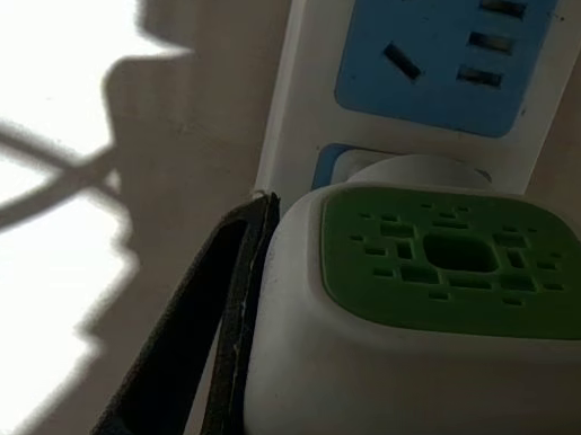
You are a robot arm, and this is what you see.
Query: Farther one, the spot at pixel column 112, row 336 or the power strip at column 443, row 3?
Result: The spot at pixel column 112, row 336 is the farther one.
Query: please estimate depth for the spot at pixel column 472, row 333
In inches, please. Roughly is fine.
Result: Somewhere near 3 in.
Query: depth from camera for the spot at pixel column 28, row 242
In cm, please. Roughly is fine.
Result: 19 cm, roughly.
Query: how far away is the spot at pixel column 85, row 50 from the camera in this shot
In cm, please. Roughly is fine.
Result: Depth: 17 cm.
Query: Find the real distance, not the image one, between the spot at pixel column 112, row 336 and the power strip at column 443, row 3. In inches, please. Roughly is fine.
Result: About 5 in, straight-line.
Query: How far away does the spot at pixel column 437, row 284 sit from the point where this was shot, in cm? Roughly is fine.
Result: I'd estimate 8 cm.
